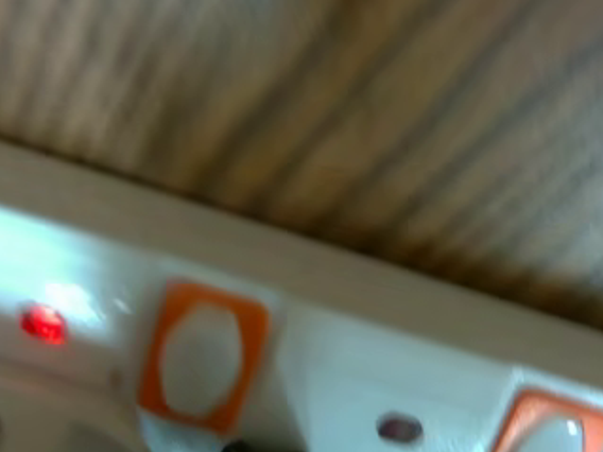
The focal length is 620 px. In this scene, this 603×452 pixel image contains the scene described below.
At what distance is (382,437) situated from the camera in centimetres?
9.1

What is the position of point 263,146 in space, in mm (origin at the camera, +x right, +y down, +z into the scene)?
(-6, -12, 96)

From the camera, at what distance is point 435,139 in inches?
3.66

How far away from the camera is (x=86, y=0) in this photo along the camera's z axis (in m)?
0.087

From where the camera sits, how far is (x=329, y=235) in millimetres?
103

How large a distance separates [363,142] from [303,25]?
1.9 centimetres

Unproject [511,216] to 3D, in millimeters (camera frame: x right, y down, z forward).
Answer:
(33, -1, 99)

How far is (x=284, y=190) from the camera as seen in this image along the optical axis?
9.9cm

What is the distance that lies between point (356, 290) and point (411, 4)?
0.041m

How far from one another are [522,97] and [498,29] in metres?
0.010

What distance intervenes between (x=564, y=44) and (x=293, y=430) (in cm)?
6.7

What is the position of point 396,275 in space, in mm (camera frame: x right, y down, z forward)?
(15, 8, 100)

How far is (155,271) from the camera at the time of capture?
0.279 feet

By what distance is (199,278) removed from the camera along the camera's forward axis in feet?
0.281

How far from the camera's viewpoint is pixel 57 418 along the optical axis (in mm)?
73

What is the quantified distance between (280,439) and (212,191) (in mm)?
41

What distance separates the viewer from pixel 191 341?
8.7 cm

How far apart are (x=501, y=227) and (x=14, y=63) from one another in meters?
0.080
